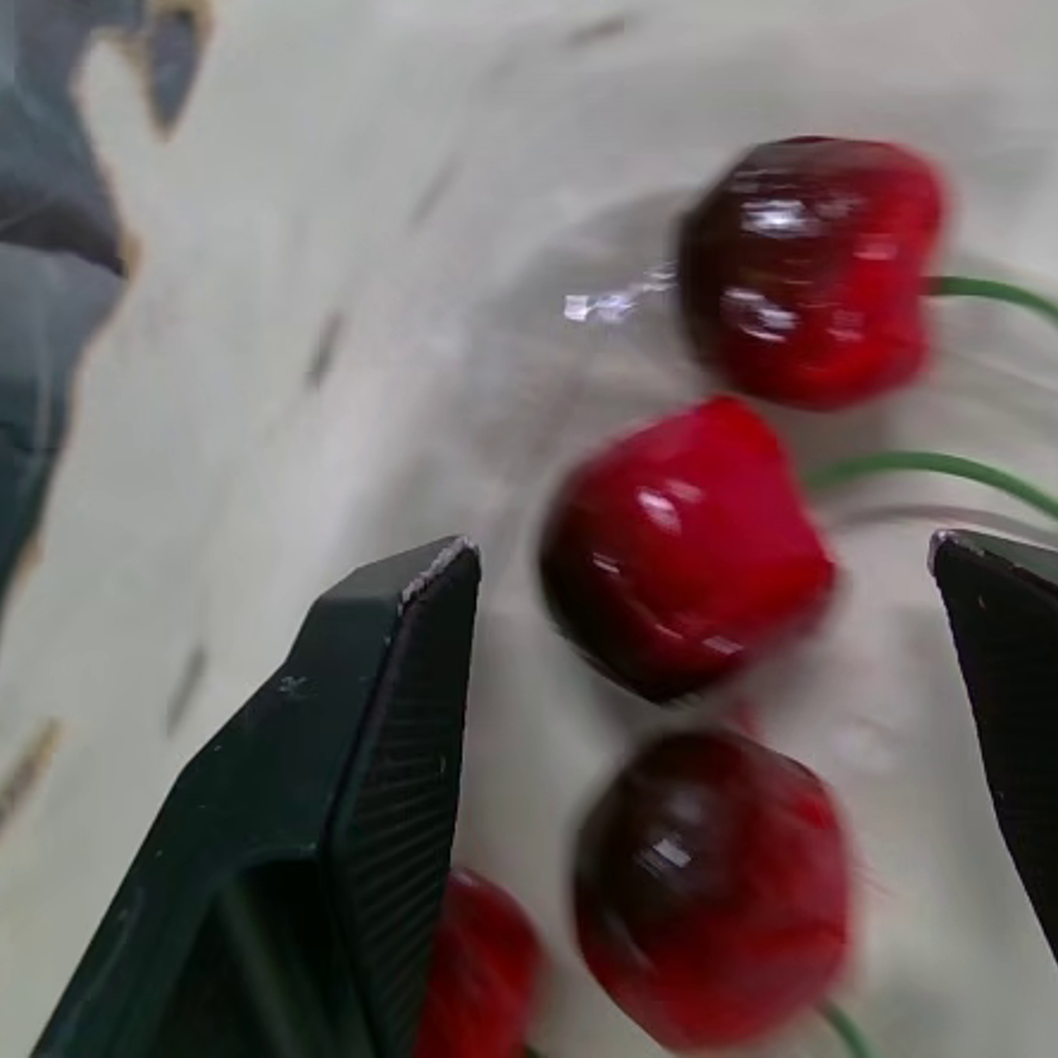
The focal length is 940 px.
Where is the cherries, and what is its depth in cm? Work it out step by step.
Location: (682, 544)
Edges: (555, 616), (798, 495)
Size in pixels = √((798 − 555)² + (616 − 495)²) = 271 px
Real size ≈ 2.9 cm
Distance = focal length × real size / size in pixels = 940 × 2.9 / 271 = 10.1 cm
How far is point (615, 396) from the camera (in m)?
0.12
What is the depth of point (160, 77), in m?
0.13
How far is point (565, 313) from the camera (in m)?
0.12
